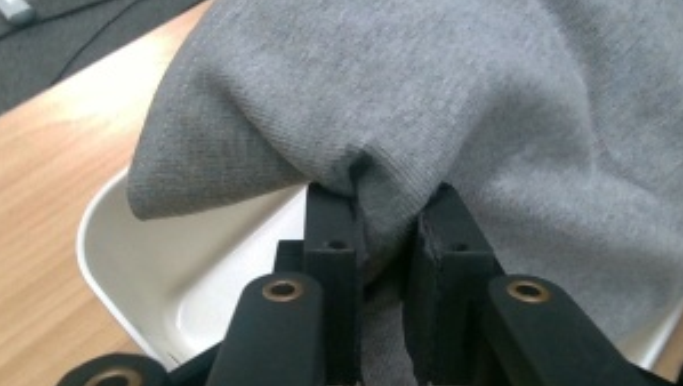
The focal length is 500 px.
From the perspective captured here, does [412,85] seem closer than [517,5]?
Yes

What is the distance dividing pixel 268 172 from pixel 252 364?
0.054 meters

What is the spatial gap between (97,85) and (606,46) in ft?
1.134

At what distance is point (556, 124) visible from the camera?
0.386ft

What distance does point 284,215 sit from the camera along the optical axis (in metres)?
0.310

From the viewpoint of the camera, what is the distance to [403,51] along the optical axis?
10.4 cm

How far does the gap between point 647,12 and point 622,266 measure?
0.071 metres

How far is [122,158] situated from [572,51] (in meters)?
0.288

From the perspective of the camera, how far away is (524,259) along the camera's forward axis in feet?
0.385

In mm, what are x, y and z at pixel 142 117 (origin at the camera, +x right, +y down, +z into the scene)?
(-140, -53, 353)

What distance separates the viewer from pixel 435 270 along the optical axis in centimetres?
8.1

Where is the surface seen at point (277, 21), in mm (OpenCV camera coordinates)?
(-13, -35, 105)

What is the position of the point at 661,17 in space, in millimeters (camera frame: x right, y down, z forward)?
(92, -51, 145)

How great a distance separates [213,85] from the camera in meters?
0.102

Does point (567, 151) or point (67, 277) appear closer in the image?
point (567, 151)

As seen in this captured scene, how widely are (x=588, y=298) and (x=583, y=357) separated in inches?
3.16

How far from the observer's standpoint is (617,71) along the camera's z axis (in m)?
0.139

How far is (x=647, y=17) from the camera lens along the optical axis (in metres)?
0.140

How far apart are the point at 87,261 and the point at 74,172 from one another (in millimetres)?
161

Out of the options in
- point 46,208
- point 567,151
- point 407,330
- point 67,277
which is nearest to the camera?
point 407,330

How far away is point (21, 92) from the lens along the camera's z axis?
4.011 ft

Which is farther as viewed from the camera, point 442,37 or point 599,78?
point 599,78

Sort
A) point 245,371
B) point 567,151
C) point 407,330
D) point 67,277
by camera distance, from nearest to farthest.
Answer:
1. point 245,371
2. point 407,330
3. point 567,151
4. point 67,277
